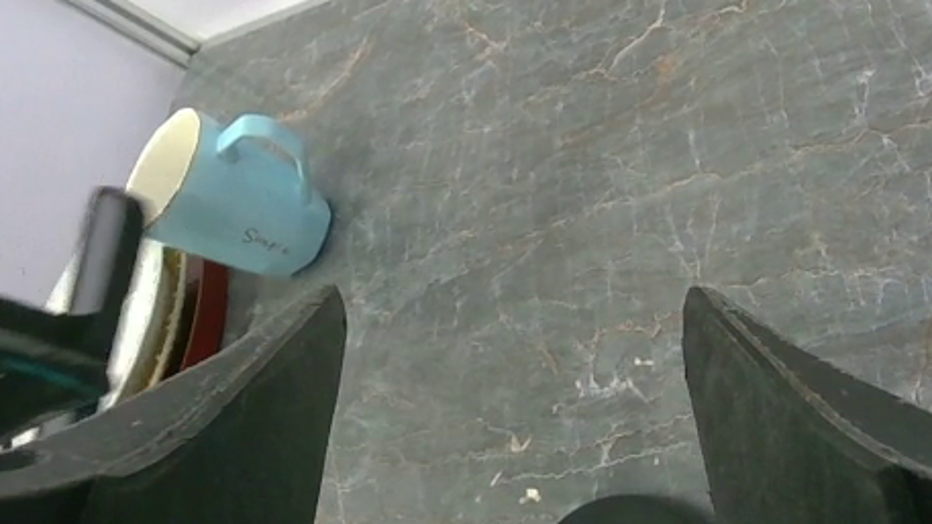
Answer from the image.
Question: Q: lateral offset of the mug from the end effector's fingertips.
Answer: 0.173 metres to the left.

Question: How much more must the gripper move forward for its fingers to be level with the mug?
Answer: 0.225 metres.

